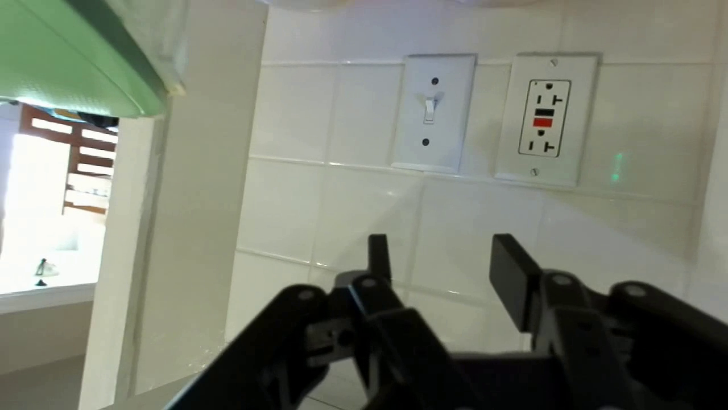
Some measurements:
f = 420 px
### Always grabbing the rightmost remaining item in view, which of the outlet or the dark screw at (434, 81) gets picked second?
A: the dark screw B: the outlet
A

### If I'm facing the camera, should I look to my left or right of the outlet to find the dark screw at (434, 81)?
A: left B: right
B

